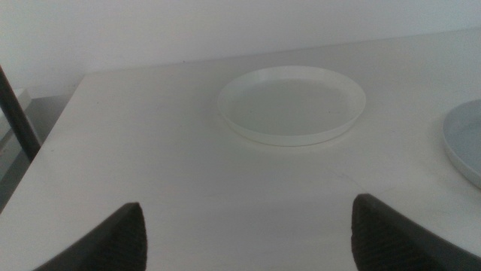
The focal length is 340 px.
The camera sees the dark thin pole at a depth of 40 centimetres.
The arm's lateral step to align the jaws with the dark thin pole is 27 centimetres to the left.
